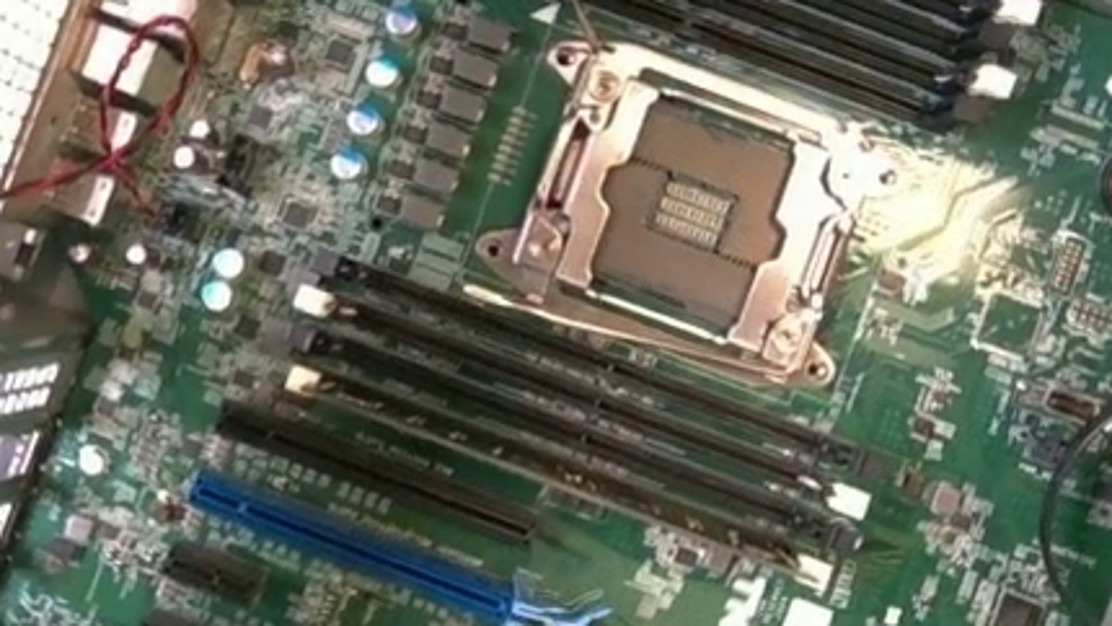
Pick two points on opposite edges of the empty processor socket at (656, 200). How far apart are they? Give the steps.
Actual span ≈ 8.4 cm
Edge pixels: (543, 169), (842, 252)
Apparent span = √((842 - 543)² + (252 - 169)²) = 310 px
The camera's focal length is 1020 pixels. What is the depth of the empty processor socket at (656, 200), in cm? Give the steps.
Depth = focal length × actual span / apparent span = 1020 × 8.4 / 310 = 27.6 cm
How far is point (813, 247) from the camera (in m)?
0.27
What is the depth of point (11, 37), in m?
0.23
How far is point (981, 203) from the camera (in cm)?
27.8
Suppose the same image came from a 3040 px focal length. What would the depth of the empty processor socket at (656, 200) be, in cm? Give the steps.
Depth = focal length × actual span / apparent span = 3040 × 8.4 / 310 = 82.4 cm
